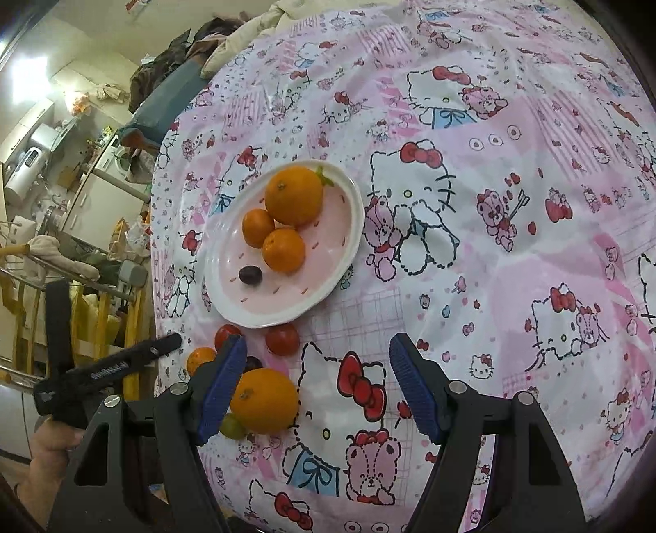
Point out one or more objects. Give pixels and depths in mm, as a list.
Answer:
- dark grape [250,274]: 264 mm
- white plate [230,304]: 258 mm

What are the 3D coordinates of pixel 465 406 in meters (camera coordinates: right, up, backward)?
(0.046, -0.042, -0.061)

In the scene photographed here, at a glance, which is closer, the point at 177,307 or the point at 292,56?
the point at 177,307

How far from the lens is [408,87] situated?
251 mm

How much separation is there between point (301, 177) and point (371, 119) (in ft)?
0.403

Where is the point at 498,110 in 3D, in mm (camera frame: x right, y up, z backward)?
(185, 166, -168)

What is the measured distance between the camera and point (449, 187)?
18.5 cm

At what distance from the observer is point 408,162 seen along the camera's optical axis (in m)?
0.209

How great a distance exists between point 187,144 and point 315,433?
1.835 ft

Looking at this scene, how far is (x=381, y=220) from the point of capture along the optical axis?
21.4cm

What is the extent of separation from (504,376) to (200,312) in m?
0.326

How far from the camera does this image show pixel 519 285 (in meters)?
0.142

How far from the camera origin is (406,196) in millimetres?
200

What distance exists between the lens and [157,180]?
0.434 meters

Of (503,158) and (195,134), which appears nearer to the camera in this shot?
(503,158)

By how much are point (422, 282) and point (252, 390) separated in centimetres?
15.8

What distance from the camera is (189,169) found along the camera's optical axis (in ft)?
1.434

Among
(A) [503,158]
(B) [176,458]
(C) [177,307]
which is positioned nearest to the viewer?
(B) [176,458]
